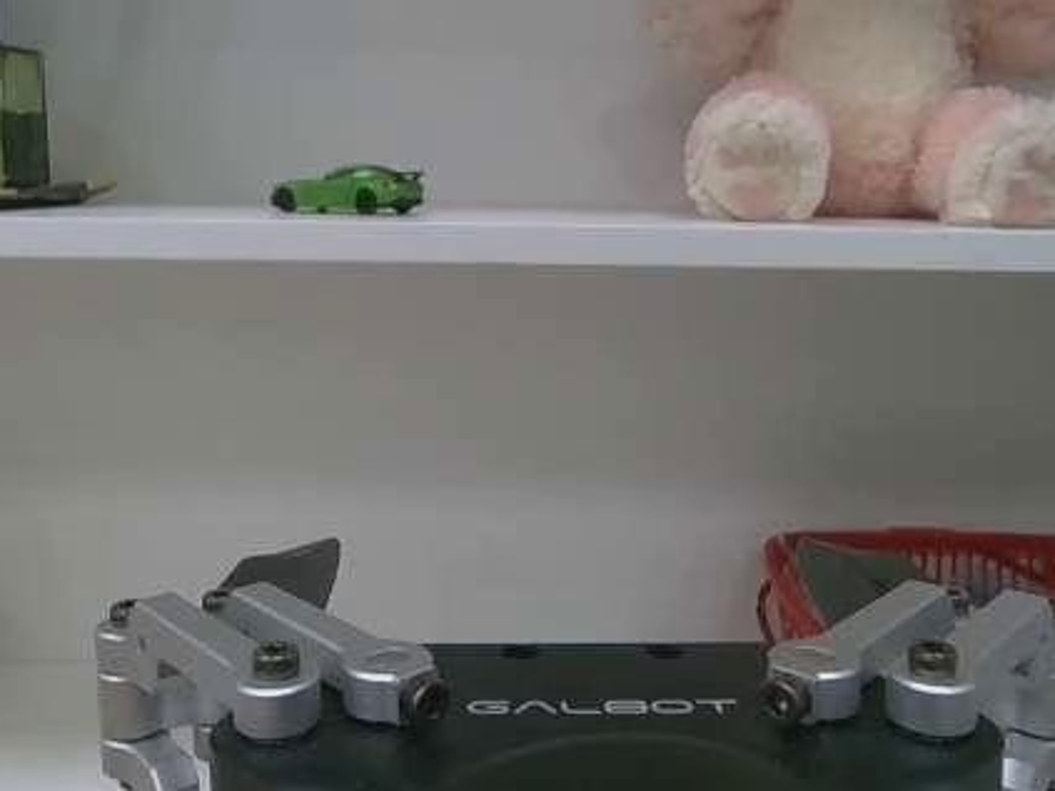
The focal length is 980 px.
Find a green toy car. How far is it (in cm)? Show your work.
Location: (350, 188)
Edge pixels: (273, 190), (425, 190)
Size in pixels = 425 − 273 = 152 px
Real size ≈ 8.0 cm
Distance from the camera = focal length × real size ÷ size in pixels = 980 × 8.0 ÷ 152 = 51.6 cm
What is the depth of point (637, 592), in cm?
71.6
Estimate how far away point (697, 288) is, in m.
0.679
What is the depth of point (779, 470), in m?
0.701
